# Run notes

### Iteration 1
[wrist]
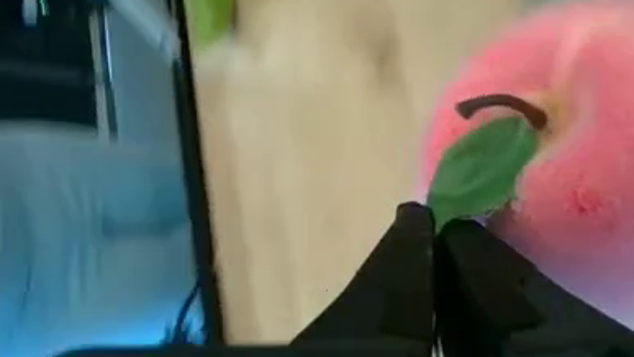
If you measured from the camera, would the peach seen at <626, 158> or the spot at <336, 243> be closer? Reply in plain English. Weighing the peach seen at <626, 158> against the spot at <336, 243> for camera distance, the nearer is the peach seen at <626, 158>.
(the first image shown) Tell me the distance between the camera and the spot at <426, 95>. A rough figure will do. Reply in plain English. Seen from the camera, the spot at <426, 95> lies at a depth of 33cm.
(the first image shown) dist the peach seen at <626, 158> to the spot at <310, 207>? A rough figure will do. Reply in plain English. The 3D distance between the peach seen at <626, 158> and the spot at <310, 207> comes to 32cm.

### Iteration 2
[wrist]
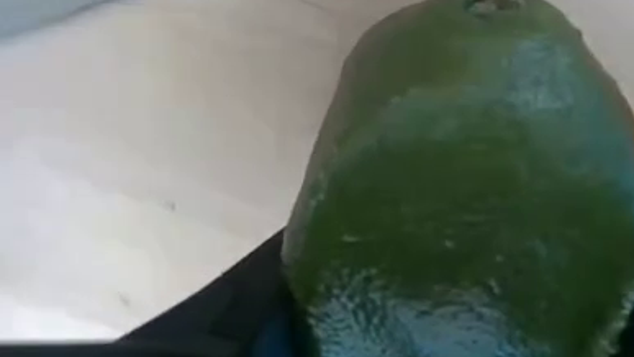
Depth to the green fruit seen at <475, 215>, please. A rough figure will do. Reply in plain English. Measured from the camera, the green fruit seen at <475, 215> is 6cm away.
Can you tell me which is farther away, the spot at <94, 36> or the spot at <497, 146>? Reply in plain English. Checking the spot at <94, 36> against the spot at <497, 146>, the farther from the camera turns out to be the spot at <94, 36>.
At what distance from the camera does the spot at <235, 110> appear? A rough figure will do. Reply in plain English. As far as I can tell, the spot at <235, 110> is 11cm from the camera.

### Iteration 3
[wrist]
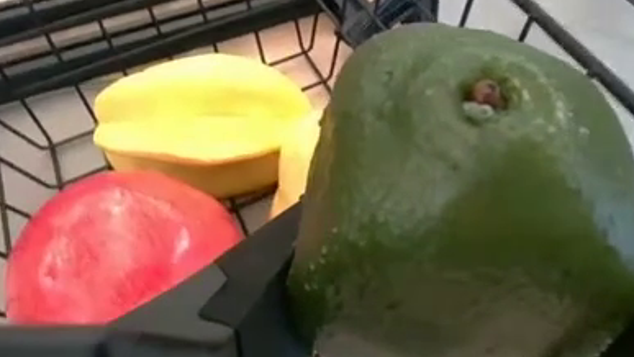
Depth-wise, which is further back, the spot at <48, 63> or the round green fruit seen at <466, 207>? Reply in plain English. For the spot at <48, 63> versus the round green fruit seen at <466, 207>, the deeper object is the spot at <48, 63>.
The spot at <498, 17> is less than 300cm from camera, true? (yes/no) Yes
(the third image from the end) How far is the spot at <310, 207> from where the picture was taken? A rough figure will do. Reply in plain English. The distance from the camera to the spot at <310, 207> is 41cm.

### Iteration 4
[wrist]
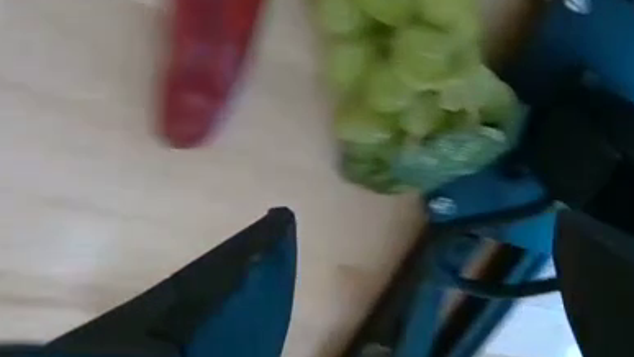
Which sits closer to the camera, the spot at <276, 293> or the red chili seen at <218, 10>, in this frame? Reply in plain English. Between the spot at <276, 293> and the red chili seen at <218, 10>, the lens is nearest to the spot at <276, 293>.
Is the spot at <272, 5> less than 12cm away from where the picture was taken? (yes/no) No
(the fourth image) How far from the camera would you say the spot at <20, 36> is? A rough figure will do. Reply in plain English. The distance between the lens and the spot at <20, 36> is 20cm.
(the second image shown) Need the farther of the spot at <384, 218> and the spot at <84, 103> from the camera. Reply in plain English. Of the spot at <384, 218> and the spot at <84, 103>, the more distant from the viewpoint is the spot at <84, 103>.

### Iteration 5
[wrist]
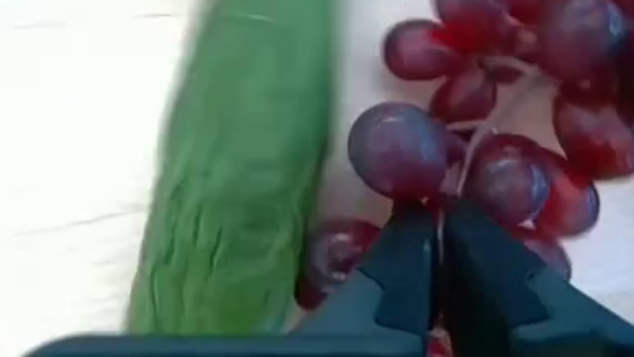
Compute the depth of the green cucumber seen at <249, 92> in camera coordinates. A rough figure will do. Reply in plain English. The camera depth at the green cucumber seen at <249, 92> is 12cm.
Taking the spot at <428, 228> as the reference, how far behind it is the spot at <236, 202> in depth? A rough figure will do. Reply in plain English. The distance from the camera to the spot at <236, 202> exceeds that to the spot at <428, 228> by 3cm.
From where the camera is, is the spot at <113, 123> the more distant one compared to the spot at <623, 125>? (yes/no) Yes

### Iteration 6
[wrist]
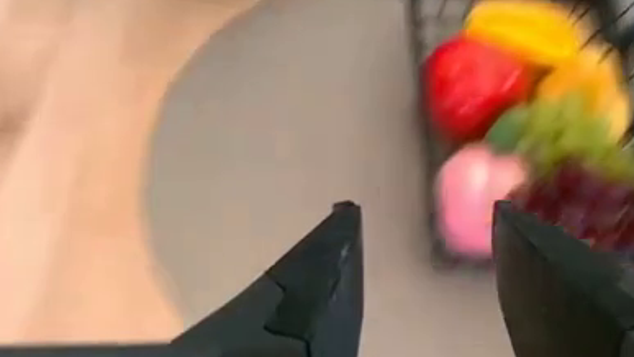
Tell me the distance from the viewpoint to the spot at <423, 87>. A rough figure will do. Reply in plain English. The spot at <423, 87> appears at a camera distance of 41cm.
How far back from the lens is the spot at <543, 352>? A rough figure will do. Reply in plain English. The picture puts the spot at <543, 352> at a depth of 8cm.
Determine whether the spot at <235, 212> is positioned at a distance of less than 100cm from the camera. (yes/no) Yes
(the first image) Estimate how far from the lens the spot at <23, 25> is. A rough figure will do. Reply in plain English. The distance from the camera to the spot at <23, 25> comes out to 67cm.
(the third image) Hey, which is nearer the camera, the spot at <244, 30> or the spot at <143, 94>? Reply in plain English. Weighing the spot at <244, 30> against the spot at <143, 94> for camera distance, the nearer is the spot at <143, 94>.
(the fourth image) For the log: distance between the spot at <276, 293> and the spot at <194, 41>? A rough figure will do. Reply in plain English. Straight-line distance, the spot at <276, 293> to the spot at <194, 41>: 12cm.
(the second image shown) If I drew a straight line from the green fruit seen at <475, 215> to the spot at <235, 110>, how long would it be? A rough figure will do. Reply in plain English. As the crow flies, the green fruit seen at <475, 215> to the spot at <235, 110> is 6cm.
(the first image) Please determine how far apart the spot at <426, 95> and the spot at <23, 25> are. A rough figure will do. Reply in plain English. Measured in 3D, the distance from the spot at <426, 95> to the spot at <23, 25> is 56cm.
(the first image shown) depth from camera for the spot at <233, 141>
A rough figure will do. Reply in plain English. The camera is separated from the spot at <233, 141> by 47cm.
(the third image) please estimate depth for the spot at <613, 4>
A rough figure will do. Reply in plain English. In camera coordinates, the spot at <613, 4> has a depth of 158cm.
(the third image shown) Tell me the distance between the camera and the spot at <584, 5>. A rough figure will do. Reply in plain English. The range from the camera to the spot at <584, 5> is 158cm.
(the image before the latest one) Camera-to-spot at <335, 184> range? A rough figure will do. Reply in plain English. From the lens, the spot at <335, 184> is about 14cm away.
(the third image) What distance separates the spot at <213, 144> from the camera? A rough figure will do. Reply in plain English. The spot at <213, 144> has a depth from the camera of 25cm.
